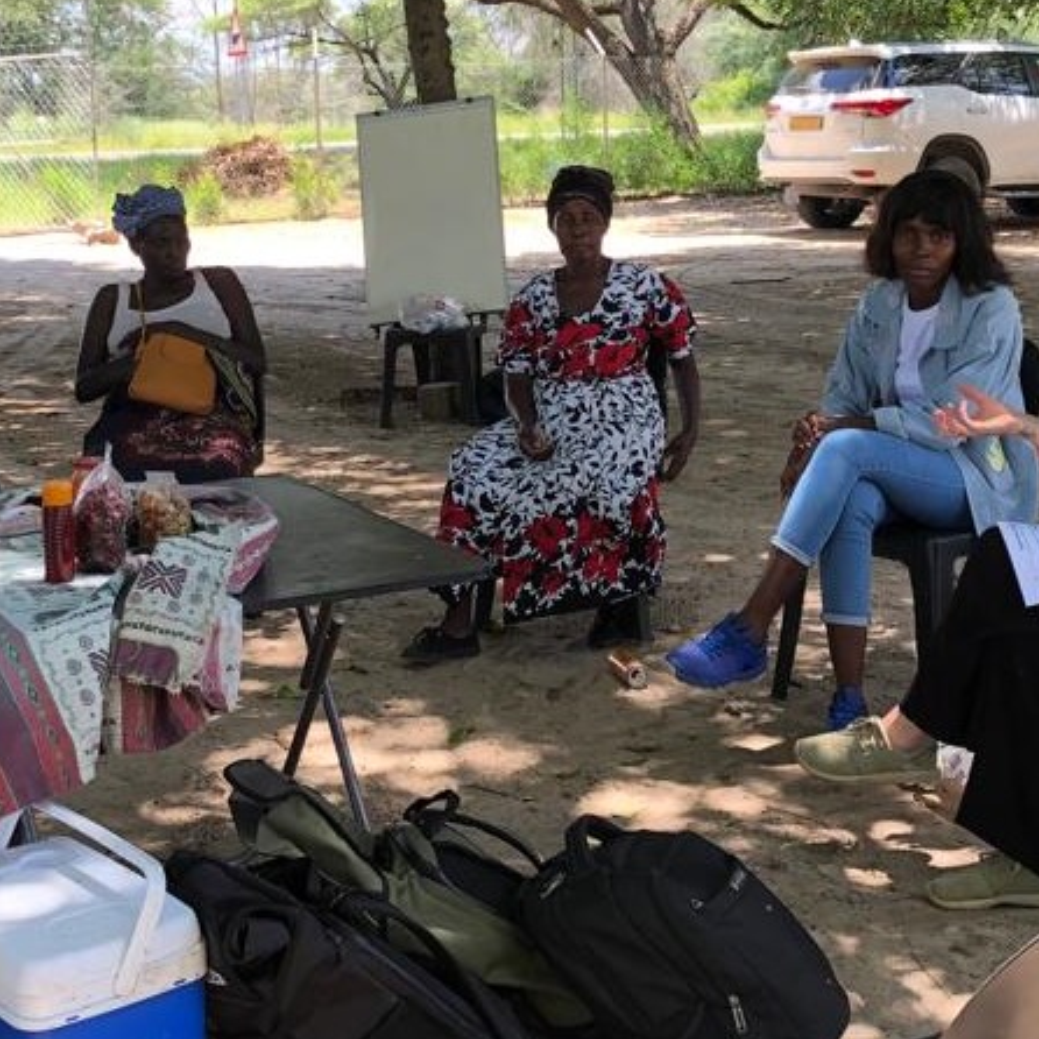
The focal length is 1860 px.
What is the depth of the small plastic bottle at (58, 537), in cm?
329.5
